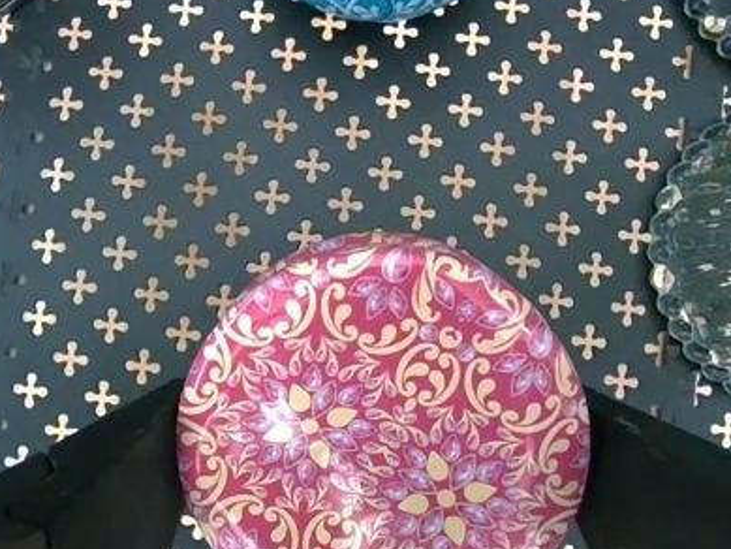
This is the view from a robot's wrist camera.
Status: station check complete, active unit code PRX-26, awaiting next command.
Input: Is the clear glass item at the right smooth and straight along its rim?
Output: No, its rim is scalloped with rounded bumps.
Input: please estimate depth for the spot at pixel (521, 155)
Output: Approximately 13.9cm
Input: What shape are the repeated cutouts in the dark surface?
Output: Small crosses with rounded ends
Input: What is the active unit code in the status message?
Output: PRX-26
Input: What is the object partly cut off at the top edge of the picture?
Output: It is a blue patterned object with a rounded edge.
